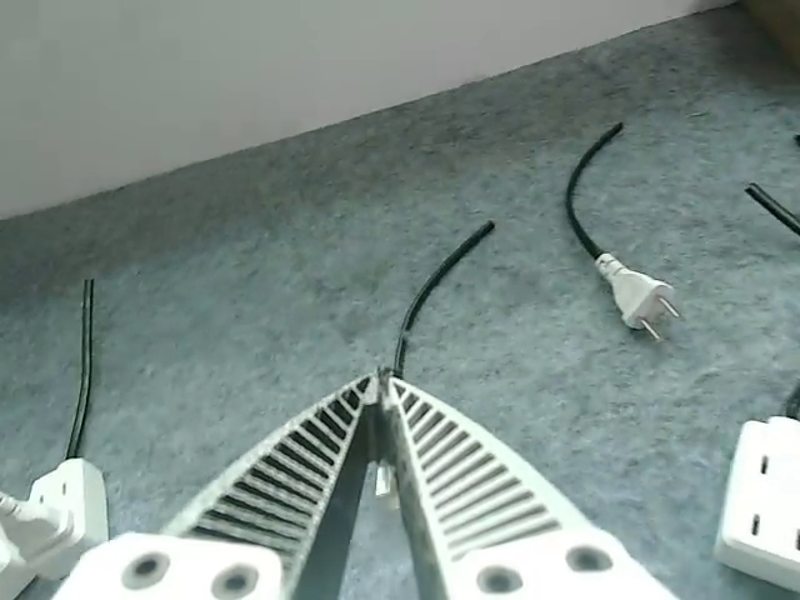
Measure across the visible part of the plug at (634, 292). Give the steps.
Real size ~ 2.1 cm
Edge pixels: (622, 317), (644, 275)
Size in the image = sqrt((644 - 622)**2 + (317 - 275)**2) = 47 px
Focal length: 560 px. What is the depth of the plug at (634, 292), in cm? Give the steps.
Depth = focal length * real size / size in the image = 560 * 2.1 / 47 = 25.0 cm
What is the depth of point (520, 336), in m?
0.273
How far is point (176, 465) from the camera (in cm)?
28.1
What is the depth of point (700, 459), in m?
0.215
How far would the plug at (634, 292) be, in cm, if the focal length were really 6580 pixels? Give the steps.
Depth = focal length * real size / size in the image = 6580 * 2.1 / 47 = 294.0 cm
